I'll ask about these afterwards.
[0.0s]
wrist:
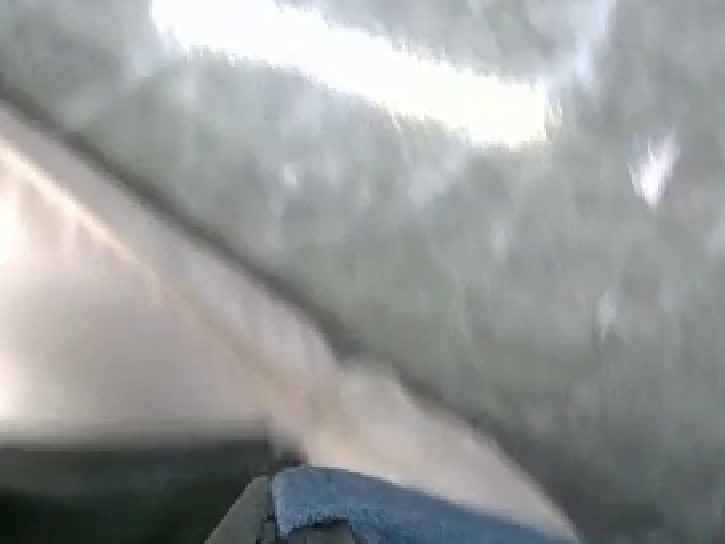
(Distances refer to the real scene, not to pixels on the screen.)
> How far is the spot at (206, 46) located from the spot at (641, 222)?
Approximately 0.149m
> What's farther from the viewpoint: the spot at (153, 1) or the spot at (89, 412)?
The spot at (153, 1)
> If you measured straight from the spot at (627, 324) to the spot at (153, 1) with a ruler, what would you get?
Approximately 0.184m
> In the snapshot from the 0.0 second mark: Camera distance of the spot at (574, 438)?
Approximately 0.327m
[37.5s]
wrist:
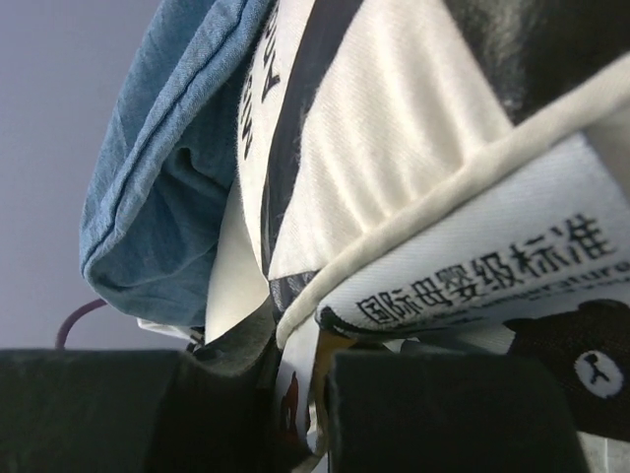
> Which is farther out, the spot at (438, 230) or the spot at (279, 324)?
The spot at (279, 324)
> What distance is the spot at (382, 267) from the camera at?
Approximately 0.067m
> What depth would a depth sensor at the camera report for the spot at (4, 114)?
Approximately 0.550m
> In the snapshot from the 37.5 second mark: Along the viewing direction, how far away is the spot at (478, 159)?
Approximately 0.052m
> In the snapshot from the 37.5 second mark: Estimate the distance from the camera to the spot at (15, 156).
Approximately 0.562m
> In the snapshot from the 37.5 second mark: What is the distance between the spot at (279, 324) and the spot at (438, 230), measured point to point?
Approximately 0.047m
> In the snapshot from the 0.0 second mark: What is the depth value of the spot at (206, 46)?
Approximately 0.347m
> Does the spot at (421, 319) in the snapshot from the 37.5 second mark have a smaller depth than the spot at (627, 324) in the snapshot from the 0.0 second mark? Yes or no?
Yes
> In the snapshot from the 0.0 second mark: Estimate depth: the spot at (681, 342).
Approximately 0.318m
